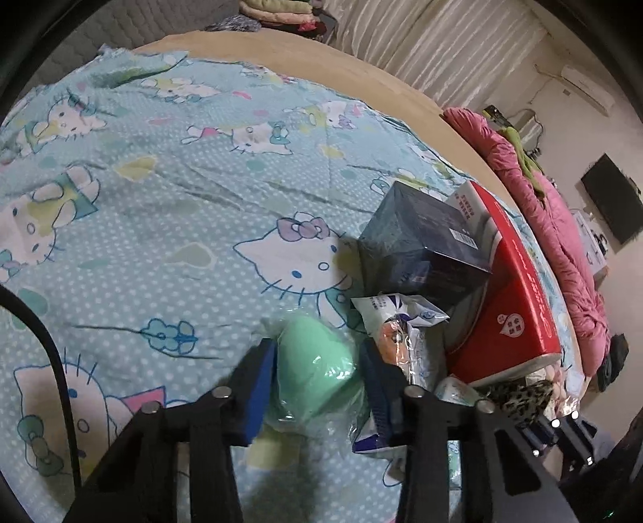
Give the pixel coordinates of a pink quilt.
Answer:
[563,225]

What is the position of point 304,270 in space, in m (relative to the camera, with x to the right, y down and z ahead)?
(-0.010, -0.008, 0.165)

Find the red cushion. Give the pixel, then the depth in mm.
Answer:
[510,306], 132 mm

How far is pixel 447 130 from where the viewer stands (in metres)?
0.74

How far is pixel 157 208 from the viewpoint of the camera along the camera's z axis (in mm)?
135

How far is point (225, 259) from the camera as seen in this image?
5.56 inches

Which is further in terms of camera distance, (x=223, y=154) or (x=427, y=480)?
(x=223, y=154)

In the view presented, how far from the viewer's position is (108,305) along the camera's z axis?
0.09m

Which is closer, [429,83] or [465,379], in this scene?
[465,379]

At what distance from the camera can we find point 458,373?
0.16 m

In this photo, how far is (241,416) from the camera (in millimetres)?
67

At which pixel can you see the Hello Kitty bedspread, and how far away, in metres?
[161,181], 0.144 metres

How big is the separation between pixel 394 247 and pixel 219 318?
0.12 m

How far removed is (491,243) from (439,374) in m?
0.11

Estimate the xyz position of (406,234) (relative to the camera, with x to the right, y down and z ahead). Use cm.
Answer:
(5.6, -3.0, 14.9)

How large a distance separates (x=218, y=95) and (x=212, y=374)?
1.076 feet

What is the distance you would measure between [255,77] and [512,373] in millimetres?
503

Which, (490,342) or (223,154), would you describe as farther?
(223,154)

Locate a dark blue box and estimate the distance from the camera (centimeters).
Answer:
(422, 246), 13.2 centimeters

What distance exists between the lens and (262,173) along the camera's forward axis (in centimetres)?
19.3

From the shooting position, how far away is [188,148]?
171mm
